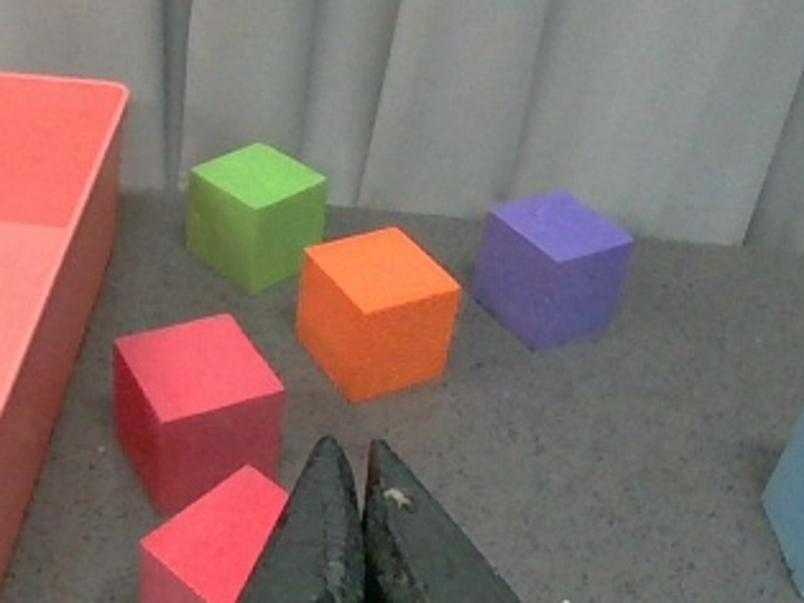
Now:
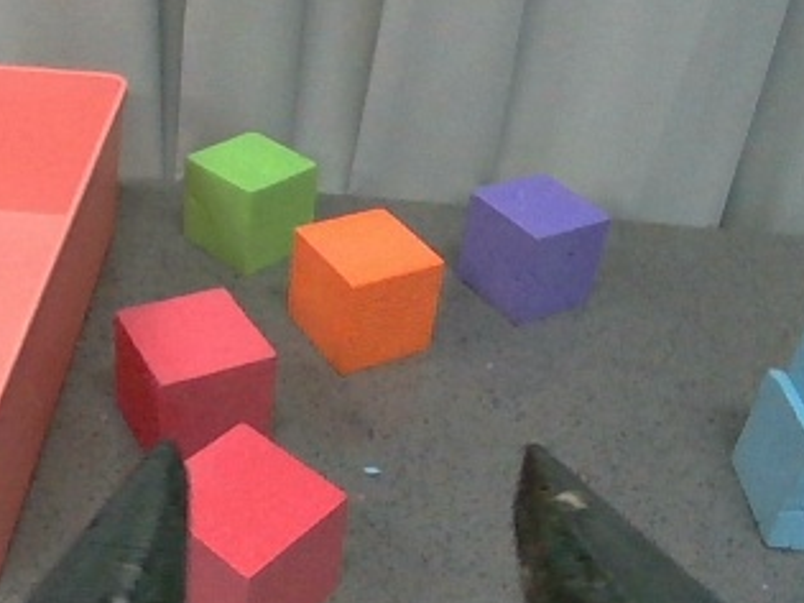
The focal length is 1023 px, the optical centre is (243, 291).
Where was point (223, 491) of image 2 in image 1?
[226, 541]
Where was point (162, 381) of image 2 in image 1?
[163, 418]
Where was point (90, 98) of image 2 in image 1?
[91, 107]
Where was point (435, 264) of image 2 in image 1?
[450, 289]
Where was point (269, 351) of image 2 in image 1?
[275, 384]
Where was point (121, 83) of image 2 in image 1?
[123, 91]
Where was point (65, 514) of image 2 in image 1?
[59, 556]
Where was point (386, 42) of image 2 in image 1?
[401, 50]
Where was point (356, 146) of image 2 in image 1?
[367, 158]
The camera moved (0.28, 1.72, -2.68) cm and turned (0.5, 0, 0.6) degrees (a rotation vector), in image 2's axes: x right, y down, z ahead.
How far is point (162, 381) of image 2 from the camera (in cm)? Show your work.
In image 1: (163, 418)
Lens distortion: small
Corrected for the turn = (163, 418) rotated by (-0.5, 0, -0.6) degrees = (164, 428)
Disparity in y = 428 - 381 = 47 px
Pixels from centre = 428 - 291 = 137 px
Depth = (focal length * move down - pixels from centre * move ahead) / disparity = (1023 * 1.72 - 137 * (-2.68)) / 47 = (1759.56 - (-367.16)) / 47 = 2126.72 / 47 = 45.2 cm
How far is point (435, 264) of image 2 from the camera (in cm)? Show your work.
In image 1: (450, 289)
Lens distortion: small
Corrected for the turn = (450, 289) rotated by (-0.5, 0, -0.6) degrees = (450, 296)
Disparity in y = 296 - 264 = 32 px
Pixels from centre = 296 - 291 = 5 px
Depth = (focal length * move down - pixels from centre * move ahead) / disparity = (1023 * 1.72 - 5 * (-2.68)) / 32 = (1759.56 - (-13.4)) / 32 = 1772.96 / 32 = 55.4 cm
